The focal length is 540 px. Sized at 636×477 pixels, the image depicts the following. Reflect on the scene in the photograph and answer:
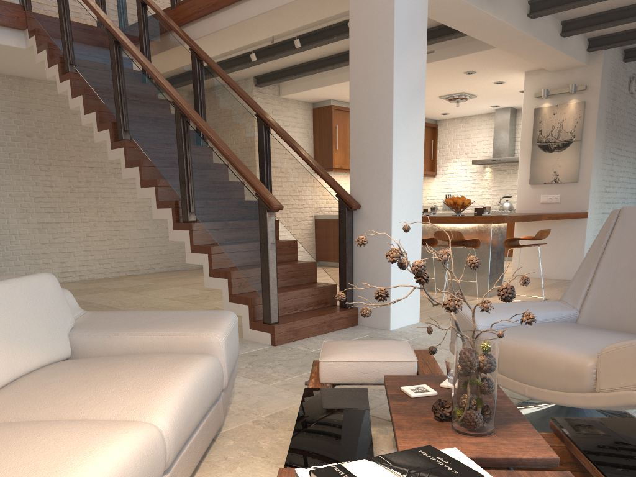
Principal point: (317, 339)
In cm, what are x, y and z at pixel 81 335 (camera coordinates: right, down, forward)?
(-106, -2, 243)

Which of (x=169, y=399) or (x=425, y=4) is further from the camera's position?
(x=425, y=4)

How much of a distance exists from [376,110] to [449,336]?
189 cm

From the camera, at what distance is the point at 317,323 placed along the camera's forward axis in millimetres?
4432

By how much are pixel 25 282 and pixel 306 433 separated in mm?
1395

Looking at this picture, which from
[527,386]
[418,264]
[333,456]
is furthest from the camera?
[527,386]

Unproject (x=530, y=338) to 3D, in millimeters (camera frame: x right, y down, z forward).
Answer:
(951, -6, 2422)

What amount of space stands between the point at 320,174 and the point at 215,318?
2535 millimetres

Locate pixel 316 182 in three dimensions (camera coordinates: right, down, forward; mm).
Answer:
(-14, -1385, 4792)

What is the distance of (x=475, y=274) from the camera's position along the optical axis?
6230 millimetres

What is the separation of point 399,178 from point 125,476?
11.9 feet

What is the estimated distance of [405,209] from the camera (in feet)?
14.8

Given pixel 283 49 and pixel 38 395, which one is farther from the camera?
pixel 283 49

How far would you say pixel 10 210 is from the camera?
24.9ft

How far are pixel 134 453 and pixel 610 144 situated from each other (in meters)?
8.09

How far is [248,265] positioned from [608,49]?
232 inches

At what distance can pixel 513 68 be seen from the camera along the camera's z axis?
724 cm

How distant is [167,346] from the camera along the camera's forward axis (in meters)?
2.41

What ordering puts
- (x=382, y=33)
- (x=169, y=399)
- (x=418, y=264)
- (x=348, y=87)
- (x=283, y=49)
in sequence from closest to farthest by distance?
(x=418, y=264)
(x=169, y=399)
(x=382, y=33)
(x=283, y=49)
(x=348, y=87)

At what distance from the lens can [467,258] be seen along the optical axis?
1376 mm

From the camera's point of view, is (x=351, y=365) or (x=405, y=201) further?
(x=405, y=201)

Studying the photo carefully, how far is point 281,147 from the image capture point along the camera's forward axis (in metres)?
5.01

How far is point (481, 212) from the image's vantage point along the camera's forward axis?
6170mm
